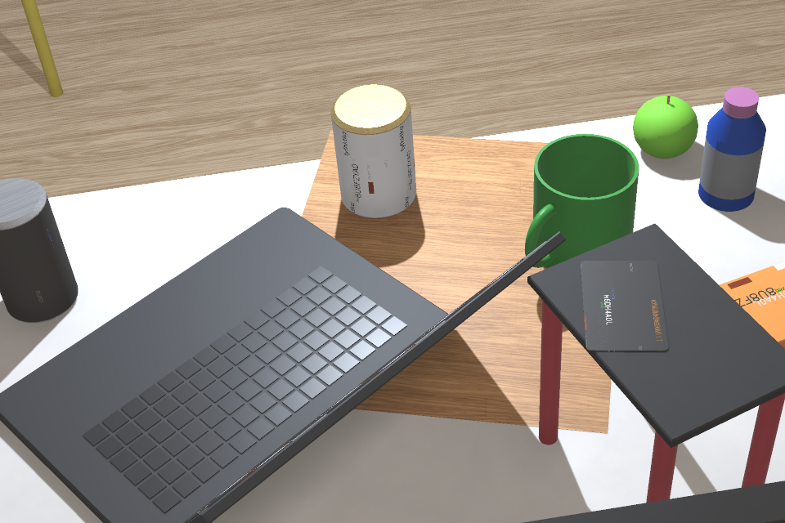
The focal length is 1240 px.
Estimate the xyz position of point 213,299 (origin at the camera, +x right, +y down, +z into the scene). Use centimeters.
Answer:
(-16.1, 3.4, 111.2)

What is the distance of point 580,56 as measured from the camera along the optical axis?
2.725 metres

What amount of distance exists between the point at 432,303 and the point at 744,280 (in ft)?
0.884

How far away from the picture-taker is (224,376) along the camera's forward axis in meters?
1.044

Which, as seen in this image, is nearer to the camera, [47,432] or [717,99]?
[47,432]

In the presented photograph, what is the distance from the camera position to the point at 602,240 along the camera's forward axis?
3.564 feet

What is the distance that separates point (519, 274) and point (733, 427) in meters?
0.245

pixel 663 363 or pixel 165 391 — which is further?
pixel 165 391

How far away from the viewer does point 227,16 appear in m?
2.935

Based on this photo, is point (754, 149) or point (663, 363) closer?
point (663, 363)

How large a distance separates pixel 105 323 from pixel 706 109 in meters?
0.644

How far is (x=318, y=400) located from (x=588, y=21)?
198.6 cm

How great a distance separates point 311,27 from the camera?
9.445 ft

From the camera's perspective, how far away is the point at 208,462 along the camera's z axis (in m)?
0.978

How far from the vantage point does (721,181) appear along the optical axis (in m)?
1.147

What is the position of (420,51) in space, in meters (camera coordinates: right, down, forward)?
(0.063, -0.470, 2.778)

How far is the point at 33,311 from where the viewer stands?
1.107 metres

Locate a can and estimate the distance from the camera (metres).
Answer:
[374, 150], 1.131 metres

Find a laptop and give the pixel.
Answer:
(226, 372)
